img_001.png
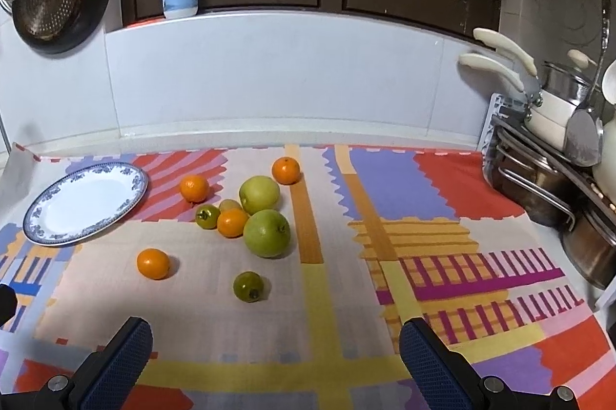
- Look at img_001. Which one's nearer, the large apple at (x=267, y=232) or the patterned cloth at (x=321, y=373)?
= patterned cloth
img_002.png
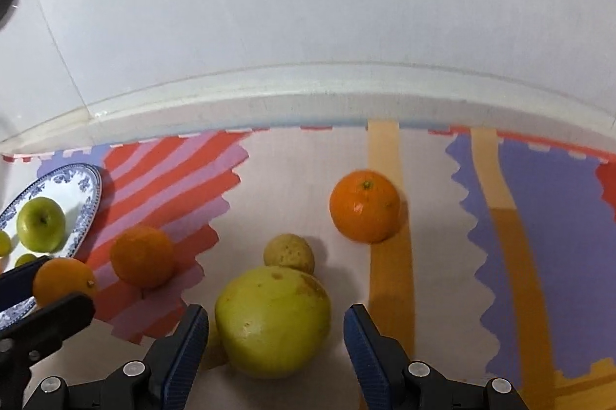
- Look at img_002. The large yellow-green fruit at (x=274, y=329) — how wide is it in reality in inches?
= 1.8
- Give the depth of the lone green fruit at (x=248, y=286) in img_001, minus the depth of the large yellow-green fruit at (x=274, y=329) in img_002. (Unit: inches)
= 6.3
